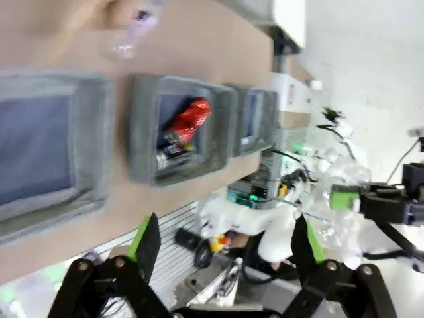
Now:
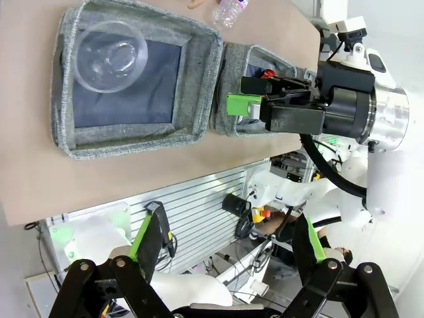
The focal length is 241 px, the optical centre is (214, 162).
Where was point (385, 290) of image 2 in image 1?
on the gripper
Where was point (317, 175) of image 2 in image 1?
[284, 186]
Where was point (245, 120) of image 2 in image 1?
[172, 165]
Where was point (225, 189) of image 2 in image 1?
[176, 224]
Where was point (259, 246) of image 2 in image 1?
[223, 272]
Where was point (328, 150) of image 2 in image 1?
[292, 160]
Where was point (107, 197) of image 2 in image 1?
[24, 272]
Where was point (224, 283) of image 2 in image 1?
hidden
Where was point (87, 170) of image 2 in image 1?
out of view
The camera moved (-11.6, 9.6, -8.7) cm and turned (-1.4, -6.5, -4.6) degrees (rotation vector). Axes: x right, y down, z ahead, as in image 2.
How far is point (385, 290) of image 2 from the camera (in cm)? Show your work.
Same point in image 1: it moves with the camera, so can't triangulate
Estimated depth ≈ 7.2 cm
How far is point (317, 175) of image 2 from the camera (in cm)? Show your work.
Same point in image 1: (284, 186)
Lens distortion: too large to triangulate
Estimated depth ≈ 207.0 cm
